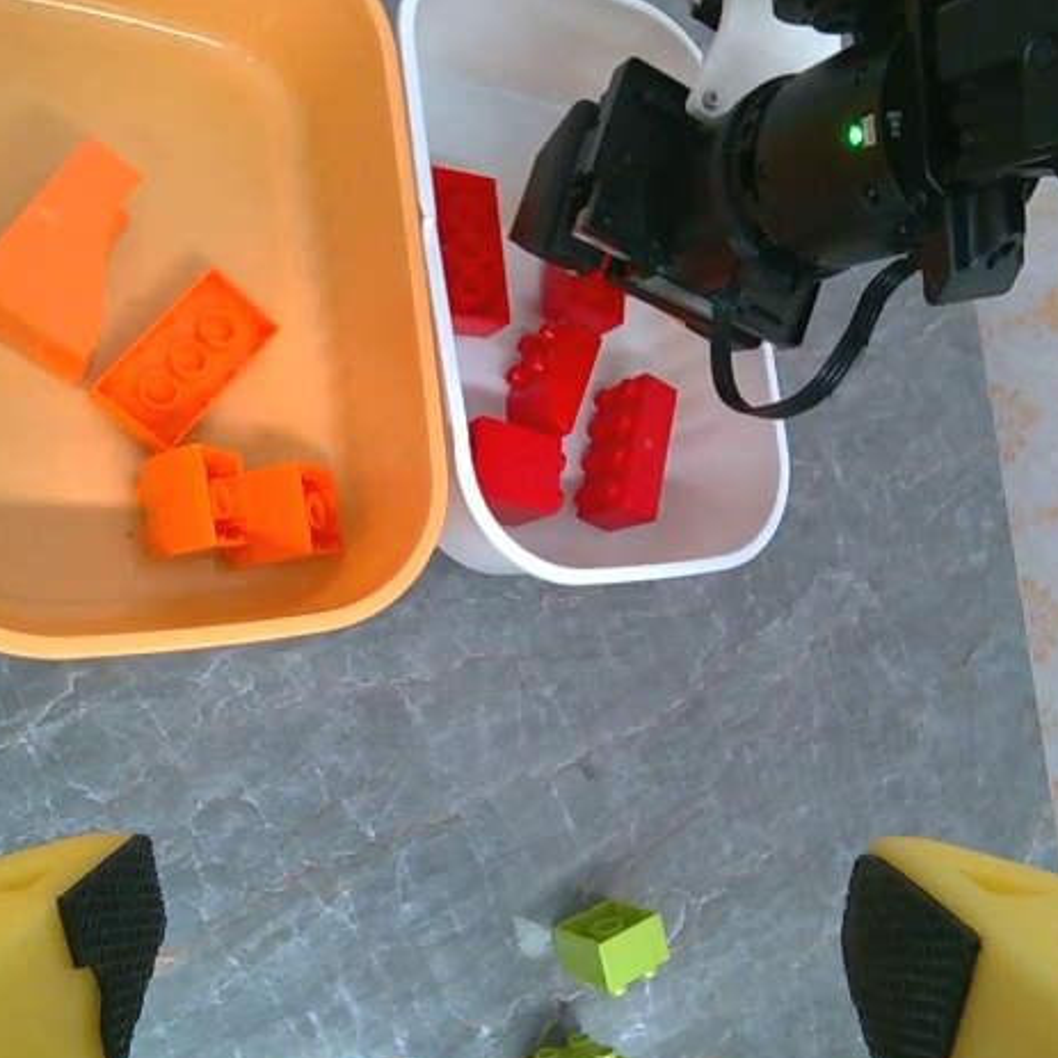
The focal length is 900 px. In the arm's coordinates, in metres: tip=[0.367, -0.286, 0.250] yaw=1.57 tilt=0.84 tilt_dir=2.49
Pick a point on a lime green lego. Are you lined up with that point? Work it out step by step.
Lime green lego: at (611, 944)
Going straight down, the gripper lands at: (104, 774)
Error right in the picture ≈ 0.178 m
Error up in the picture ≈ -0.069 m
Picture right, in the arm's axes = (cos(yaw), sin(yaw)) = (cos(1.57), sin(1.57)) = (0.001, 1.000)
Picture up, in the arm's axes = (-sin(yaw), cos(yaw)) = (-1.000, 0.001)
Move = error right × picture right + error up × picture up = 0.178 × (0.001, 1.000) + (-0.069) × (-1.000, 0.001) = (0.069, 0.178) m
New position = tip + move = (0.367, -0.286) + (0.069, 0.178) = (0.436, -0.108) m
Distance to move = √(0.069² + 0.178²) = 0.191 m
Lined up (within 0.02 m)? 0.191 ≥ 0.02, so no
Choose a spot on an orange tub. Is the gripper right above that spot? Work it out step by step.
Orange tub: at (257, 108)
Going straight down, the gripper lands at: (104, 774)
Error right in the picture ≈ 0.038 m
Error up in the picture ≈ 0.249 m
Picture right, in the arm's axes = (cos(yaw), sin(yaw)) = (cos(1.57), sin(1.57)) = (0.001, 1.000)
Picture up, in the arm's axes = (-sin(yaw), cos(yaw)) = (-1.000, 0.001)
Move = error right × picture right + error up × picture up = 0.038 × (0.001, 1.000) + 0.249 × (-1.000, 0.001) = (-0.249, 0.038) m
New position = tip + move = (0.367, -0.286) + (-0.249, 0.038) = (0.118, -0.248) m
Distance to move = √((-0.249)² + 0.038²) = 0.252 m
Lined up (within 0.02 m)? 0.252 ≥ 0.02, so no
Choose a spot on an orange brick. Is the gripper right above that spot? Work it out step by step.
Orange brick: at (37, 291)
Going straight down, the gripper lands at: (104, 774)
Error right in the picture ≈ -0.034 m
Error up in the picture ≈ 0.143 m
Picture right, in the arm's axes = (cos(yaw), sin(yaw)) = (cos(1.57), sin(1.57)) = (0.001, 1.000)
Picture up, in the arm's axes = (-sin(yaw), cos(yaw)) = (-1.000, 0.001)
Move = error right × picture right + error up × picture up = -0.034 × (0.001, 1.000) + 0.143 × (-1.000, 0.001) = (-0.143, -0.034) m
New position = tip + move = (0.367, -0.286) + (-0.143, -0.034) = (0.224, -0.320) m
Distance to move = √((-0.143)² + (-0.034)²) = 0.147 m
Lined up (within 0.02 m)? 0.147 ≥ 0.02, so no
